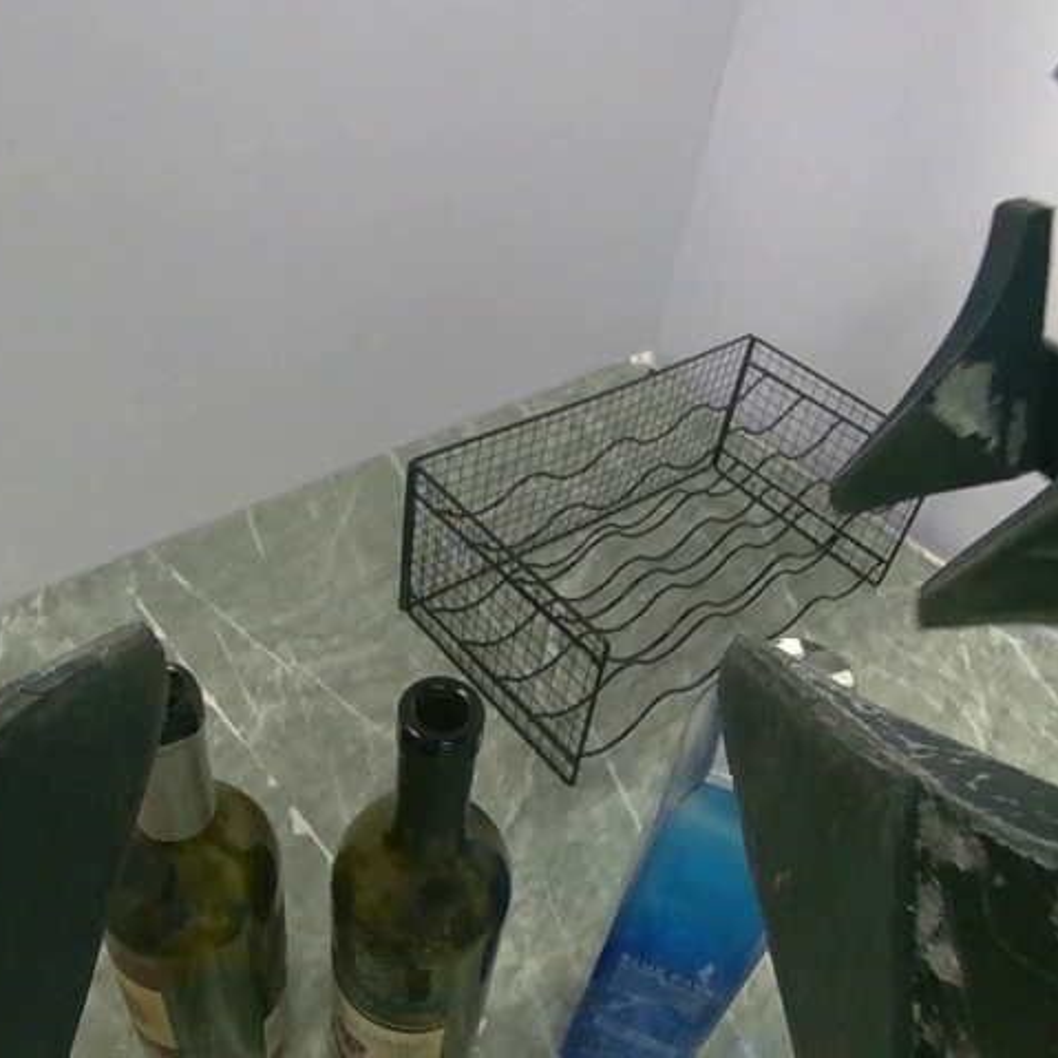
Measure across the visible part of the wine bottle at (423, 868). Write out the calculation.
Actual span ≈ 7.0 cm
Opposite edges: (334, 868), (509, 868)
Span in pixels = 509 − 334 = 175 px
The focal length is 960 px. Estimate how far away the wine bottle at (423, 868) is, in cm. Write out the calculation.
Distance = focal length × actual span ÷ span in pixels = 960 × 7.0 ÷ 175 = 38.4 cm
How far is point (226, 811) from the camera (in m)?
0.371
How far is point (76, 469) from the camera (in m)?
0.696
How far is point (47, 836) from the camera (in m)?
0.108
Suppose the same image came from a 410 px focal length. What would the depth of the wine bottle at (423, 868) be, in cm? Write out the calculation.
Distance = focal length × actual span ÷ span in pixels = 410 × 7.0 ÷ 175 = 16.4 cm
